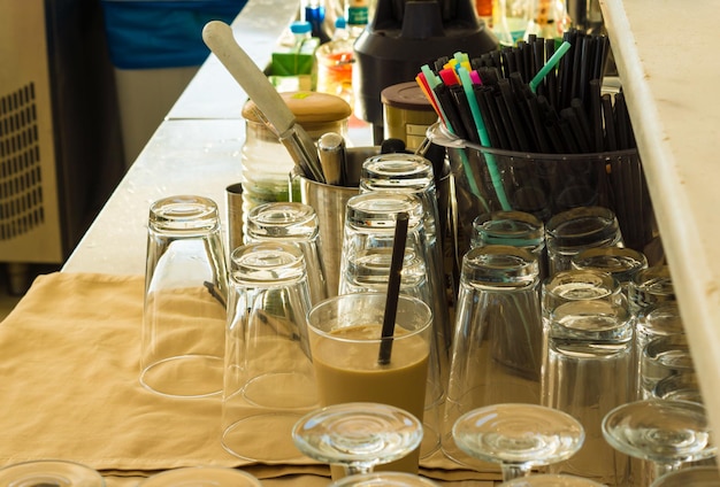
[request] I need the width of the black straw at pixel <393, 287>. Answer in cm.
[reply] 0.8 cm
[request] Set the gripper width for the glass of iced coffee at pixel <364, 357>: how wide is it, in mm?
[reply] 83 mm
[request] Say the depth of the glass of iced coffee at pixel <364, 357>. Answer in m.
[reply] 1.124 m
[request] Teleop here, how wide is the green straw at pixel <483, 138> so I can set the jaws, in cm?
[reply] 0.8 cm
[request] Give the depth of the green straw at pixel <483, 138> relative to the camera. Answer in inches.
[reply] 52.1 in
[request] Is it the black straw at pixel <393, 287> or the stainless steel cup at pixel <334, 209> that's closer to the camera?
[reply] the black straw
